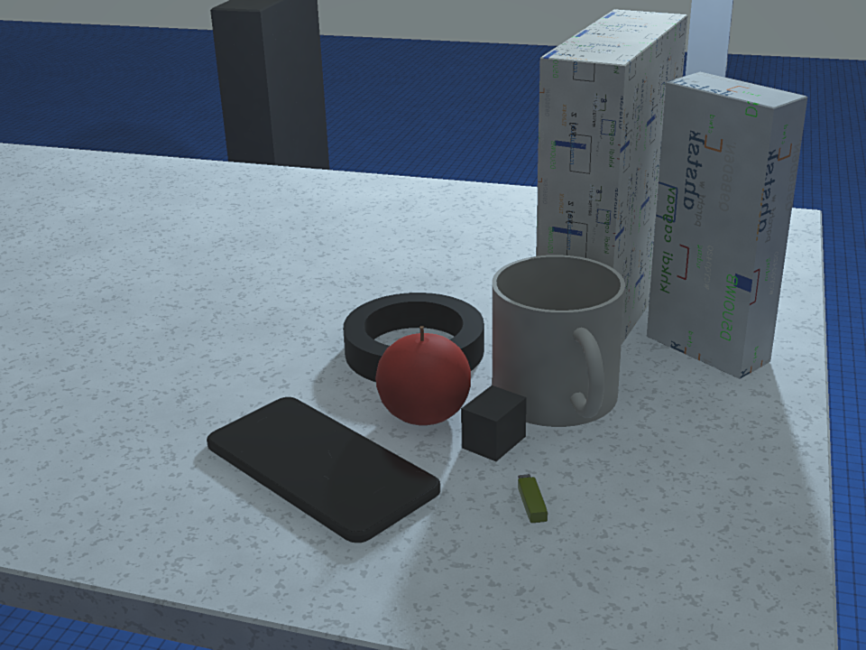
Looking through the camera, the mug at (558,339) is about 0.710 m away.
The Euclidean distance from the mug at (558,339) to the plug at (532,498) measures 0.111 m.
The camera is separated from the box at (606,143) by 0.736 m.
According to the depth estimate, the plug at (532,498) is 0.658 m from the camera.
